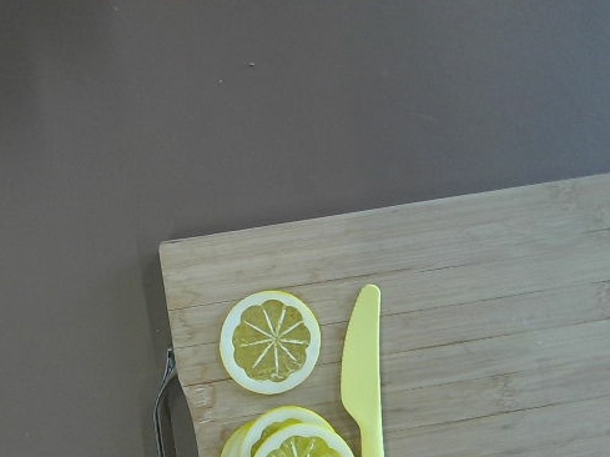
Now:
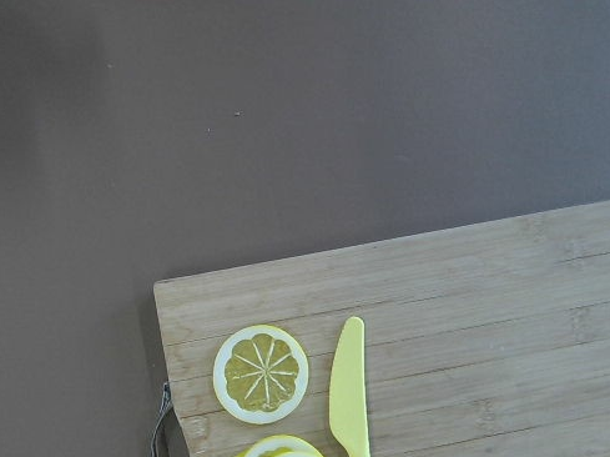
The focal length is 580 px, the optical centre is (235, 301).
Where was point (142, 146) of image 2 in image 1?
[149, 96]
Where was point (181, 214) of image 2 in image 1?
[189, 170]
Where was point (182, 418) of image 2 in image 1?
[187, 386]
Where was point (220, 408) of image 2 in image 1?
[226, 377]
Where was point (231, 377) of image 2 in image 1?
[239, 345]
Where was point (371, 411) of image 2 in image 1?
[384, 383]
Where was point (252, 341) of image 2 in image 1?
[262, 307]
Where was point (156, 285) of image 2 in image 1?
[162, 245]
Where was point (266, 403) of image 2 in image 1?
[275, 373]
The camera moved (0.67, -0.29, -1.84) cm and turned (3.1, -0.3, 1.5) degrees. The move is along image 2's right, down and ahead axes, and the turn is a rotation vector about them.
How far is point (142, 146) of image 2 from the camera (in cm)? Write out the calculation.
In image 1: (149, 96)
Lens distortion: small
With the camera's turn undone = (149, 96) rotated by (-3.1, 0.3, -1.5) degrees = (149, 133)
Disparity in y = 133 - 146 = -13 px
Pixels from centre = 133 - 301 = -168 px
Depth = (focal length * move down - pixels from centre * move ahead) / disparity = (580 * (-0.29) - (-168) * (-1.84)) / (-13) = (-168.2 - 309.12) / (-13) = -477.32 / (-13) = 36.7 cm
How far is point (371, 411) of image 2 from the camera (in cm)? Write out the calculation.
In image 1: (384, 383)
Lens distortion: small
With the camera's turn undone = (384, 383) rotated by (-3.1, 0.3, -1.5) degrees = (391, 411)
Disparity in x = 391 - 371 = 20 px
Pixels from centre = 391 - 235 = 156 px
Depth = (focal length * move right - pixels from centre * move ahead) / disparity = (580 * 0.67 - 156 * (-1.84)) / 20 = (388.6 - (-287.04)) / 20 = 675.64 / 20 = 33.8 cm
